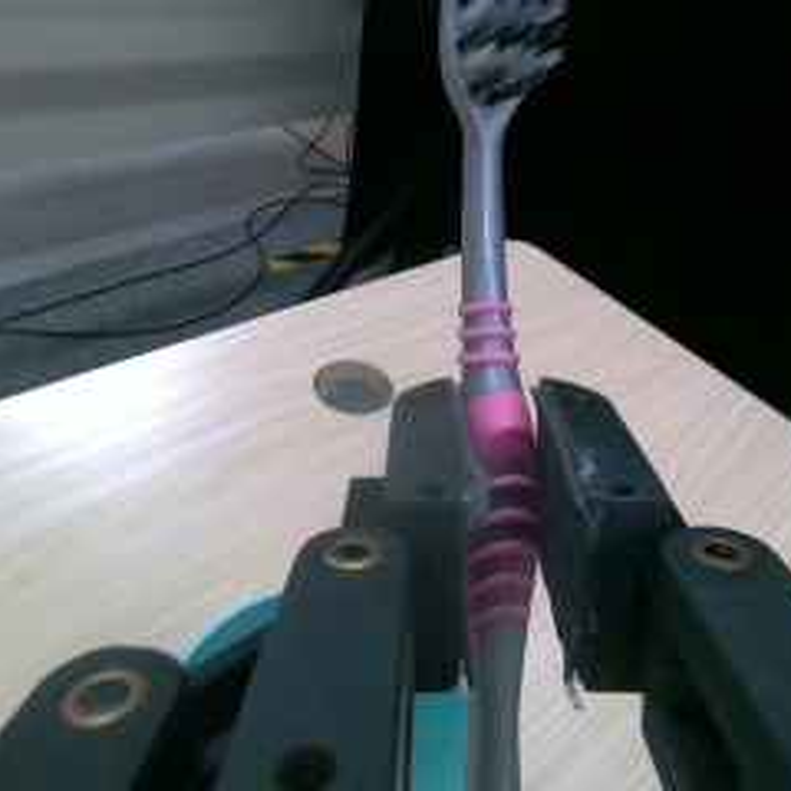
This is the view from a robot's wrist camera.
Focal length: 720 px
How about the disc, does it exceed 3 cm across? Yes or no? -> yes
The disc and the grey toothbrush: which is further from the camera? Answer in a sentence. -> Between the disc and the grey toothbrush, the more distant from the lens is the disc.
